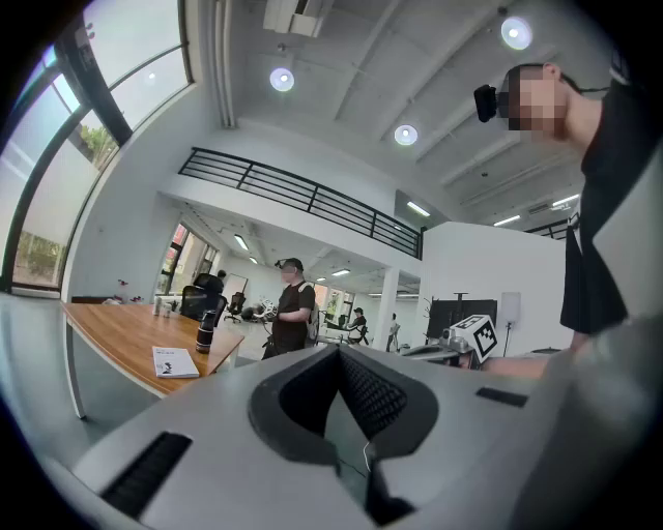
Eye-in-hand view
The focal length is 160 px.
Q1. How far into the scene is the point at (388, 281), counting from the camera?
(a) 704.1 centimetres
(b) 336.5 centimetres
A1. b

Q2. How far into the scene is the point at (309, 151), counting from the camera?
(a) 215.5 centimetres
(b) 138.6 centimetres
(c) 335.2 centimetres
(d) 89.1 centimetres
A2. c

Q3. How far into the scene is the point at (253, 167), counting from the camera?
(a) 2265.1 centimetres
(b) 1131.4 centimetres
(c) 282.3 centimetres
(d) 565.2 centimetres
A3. c

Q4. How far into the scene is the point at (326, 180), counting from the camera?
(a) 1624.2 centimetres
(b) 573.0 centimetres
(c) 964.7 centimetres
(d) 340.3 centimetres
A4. d

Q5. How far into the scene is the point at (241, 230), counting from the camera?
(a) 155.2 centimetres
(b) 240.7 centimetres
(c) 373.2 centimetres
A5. c

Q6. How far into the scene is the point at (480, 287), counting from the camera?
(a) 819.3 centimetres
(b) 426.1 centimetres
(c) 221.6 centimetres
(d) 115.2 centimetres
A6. c

